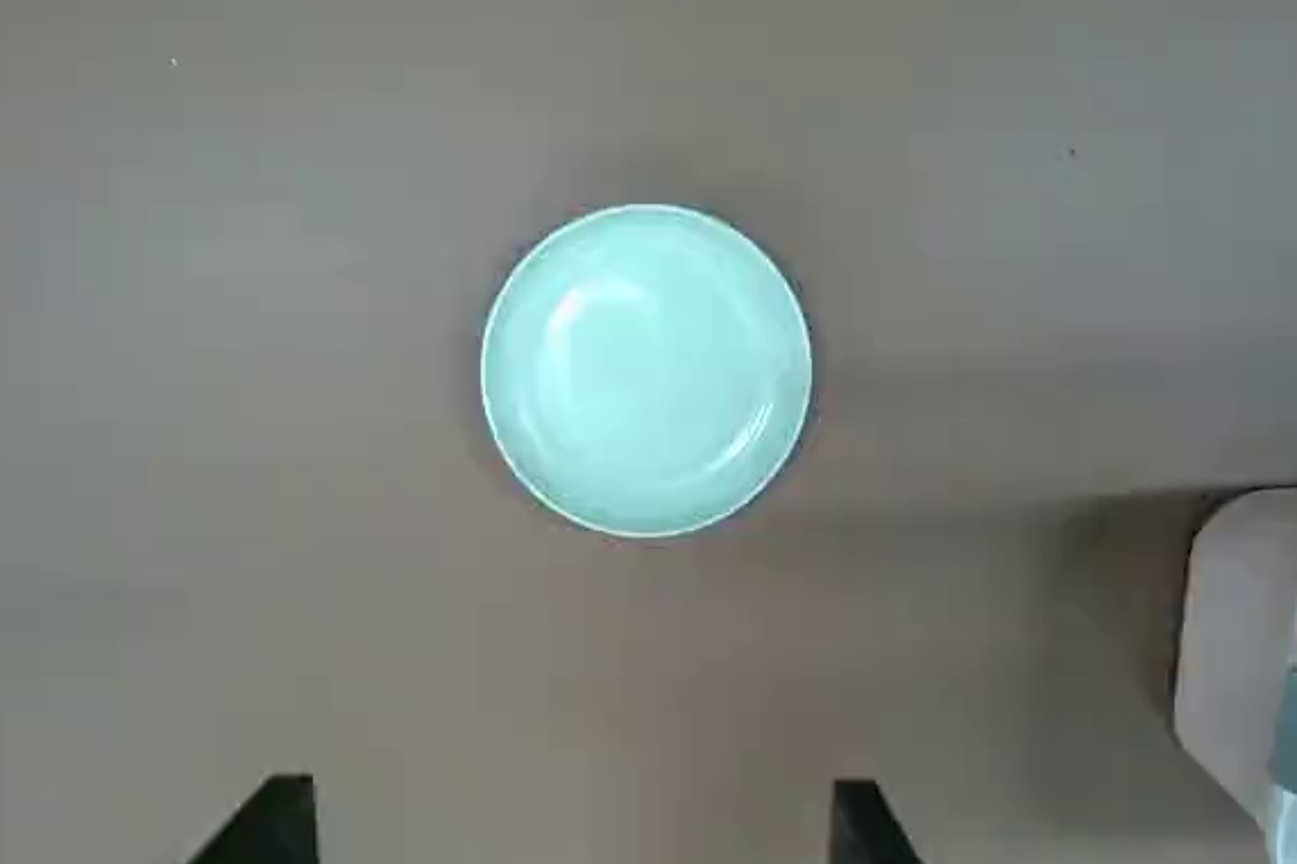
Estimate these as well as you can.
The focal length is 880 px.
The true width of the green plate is 20.0 cm.
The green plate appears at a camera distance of 54.4 cm.
